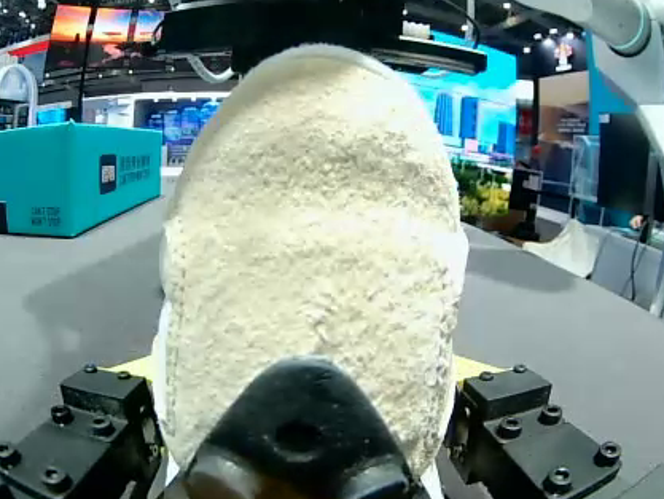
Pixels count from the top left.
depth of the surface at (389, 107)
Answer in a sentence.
The surface at (389, 107) sits 6.9 cm from the camera.
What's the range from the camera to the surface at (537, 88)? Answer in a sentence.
The range from the camera to the surface at (537, 88) is 426.5 cm.
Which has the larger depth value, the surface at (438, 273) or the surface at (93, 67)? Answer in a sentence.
In this photo, of the surface at (438, 273) and the surface at (93, 67), the more distant one is the surface at (93, 67).
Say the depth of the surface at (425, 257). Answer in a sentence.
The estimated depth of the surface at (425, 257) from the camera is 6.7 cm.
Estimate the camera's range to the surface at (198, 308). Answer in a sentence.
From the viewpoint of this photo, the surface at (198, 308) is 6.3 cm away.
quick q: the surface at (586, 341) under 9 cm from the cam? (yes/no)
no
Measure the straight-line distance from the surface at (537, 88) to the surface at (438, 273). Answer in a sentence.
The actual distance between the surface at (537, 88) and the surface at (438, 273) is close to 594.4 cm.
